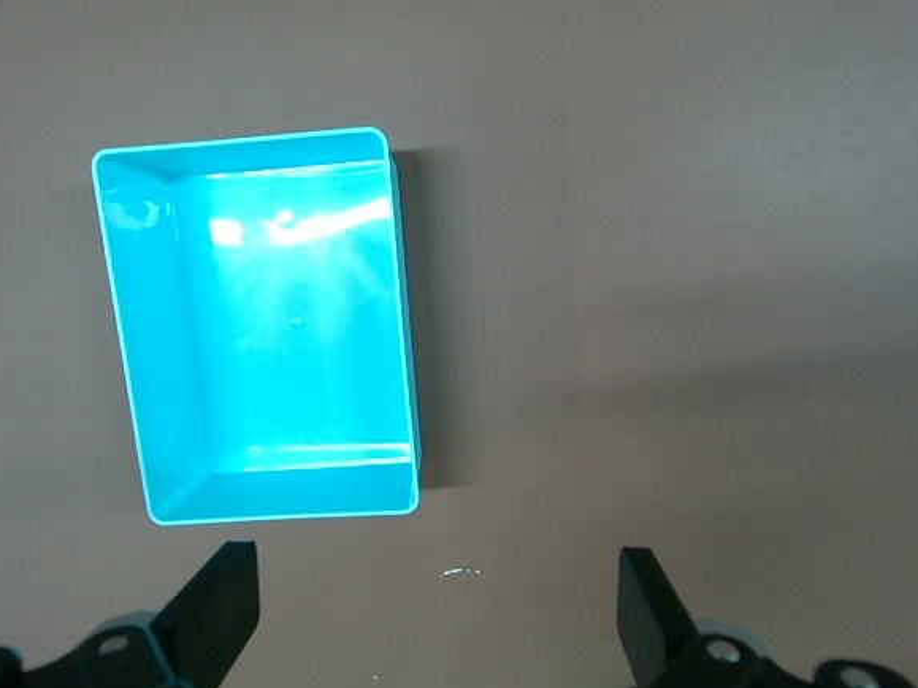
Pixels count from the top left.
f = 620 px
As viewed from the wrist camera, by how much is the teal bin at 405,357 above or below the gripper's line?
up 2.3 cm
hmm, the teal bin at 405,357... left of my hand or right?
left
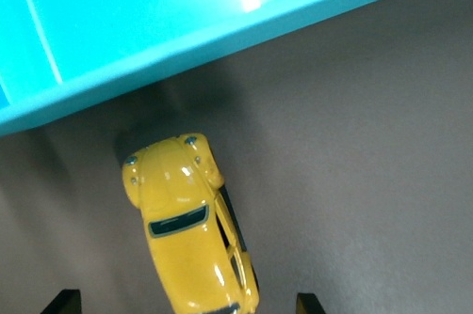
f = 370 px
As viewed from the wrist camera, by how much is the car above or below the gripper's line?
up 3.6 cm
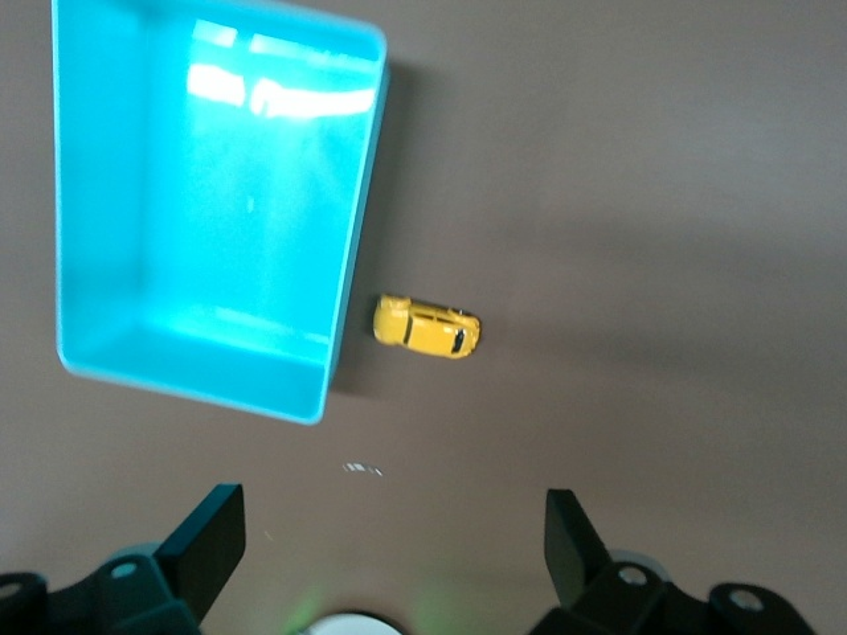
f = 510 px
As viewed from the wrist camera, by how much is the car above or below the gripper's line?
up 2.6 cm
